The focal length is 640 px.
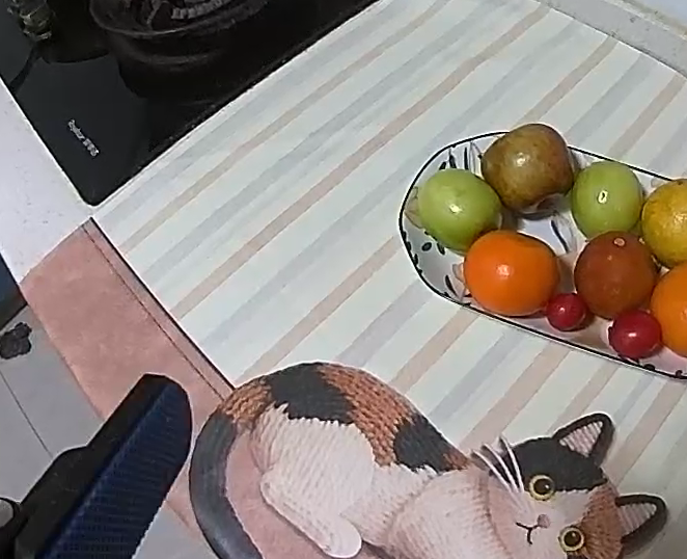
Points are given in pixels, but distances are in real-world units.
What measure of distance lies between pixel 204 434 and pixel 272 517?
75 mm

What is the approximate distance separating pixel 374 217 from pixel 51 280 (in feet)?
0.936

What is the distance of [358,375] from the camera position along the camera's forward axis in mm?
433

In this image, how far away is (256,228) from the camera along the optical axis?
50.7 centimetres

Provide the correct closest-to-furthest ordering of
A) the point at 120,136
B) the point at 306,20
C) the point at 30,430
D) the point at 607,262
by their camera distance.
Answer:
the point at 607,262 < the point at 120,136 < the point at 306,20 < the point at 30,430

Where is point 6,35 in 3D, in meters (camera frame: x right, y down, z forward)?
(-0.464, -0.300, 0.722)

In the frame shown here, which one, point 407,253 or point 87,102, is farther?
point 87,102

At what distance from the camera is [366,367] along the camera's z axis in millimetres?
435

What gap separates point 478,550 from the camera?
361 millimetres

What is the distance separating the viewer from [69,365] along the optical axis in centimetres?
47.3

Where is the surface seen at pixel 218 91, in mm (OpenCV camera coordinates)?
(-125, -177, 592)

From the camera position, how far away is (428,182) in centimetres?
43.4

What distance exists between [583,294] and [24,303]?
1.444m

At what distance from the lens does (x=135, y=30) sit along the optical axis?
0.589 meters

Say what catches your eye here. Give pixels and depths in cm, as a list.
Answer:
- gas hob (174, 28): 62.0 cm
- oval patterned plate (429, 262): 44.4 cm
- brown pear (527, 165): 41.6 cm

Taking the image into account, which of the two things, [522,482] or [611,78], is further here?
[611,78]

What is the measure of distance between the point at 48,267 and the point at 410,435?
34.1cm

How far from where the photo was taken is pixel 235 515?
39.7 cm
